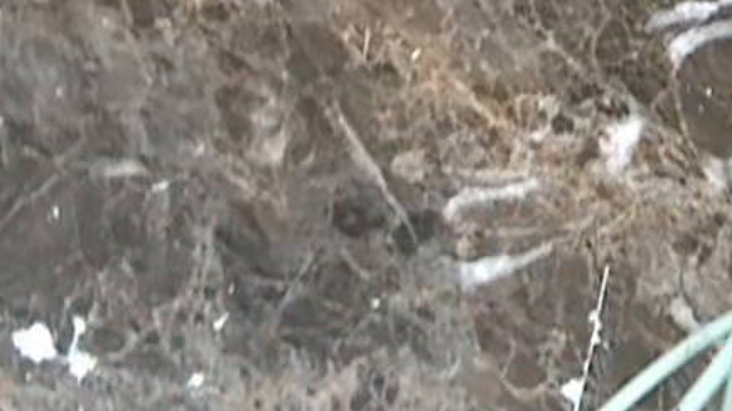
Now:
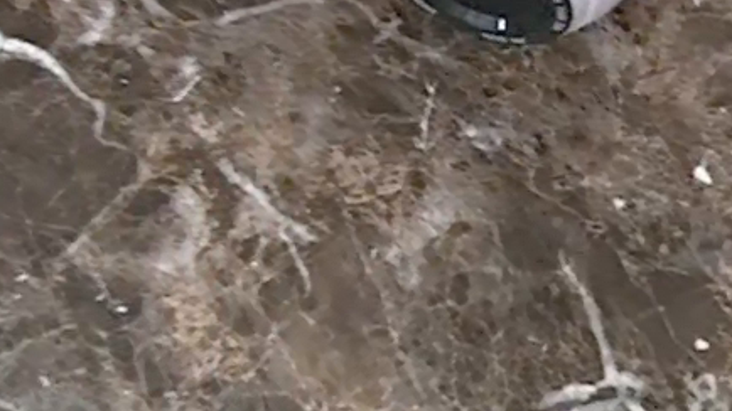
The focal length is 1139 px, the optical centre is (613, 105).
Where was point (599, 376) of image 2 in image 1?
out of view
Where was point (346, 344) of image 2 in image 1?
out of view
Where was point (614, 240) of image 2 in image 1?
out of view
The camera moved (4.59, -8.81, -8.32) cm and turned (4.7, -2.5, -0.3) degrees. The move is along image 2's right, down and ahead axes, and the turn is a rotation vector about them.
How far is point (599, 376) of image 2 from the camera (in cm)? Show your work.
Match in image 1: out of view, so can't triangulate
Estimated depth ~ 37.9 cm
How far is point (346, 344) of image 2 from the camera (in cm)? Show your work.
Match in image 1: out of view, so can't triangulate
Estimated depth ~ 38.8 cm
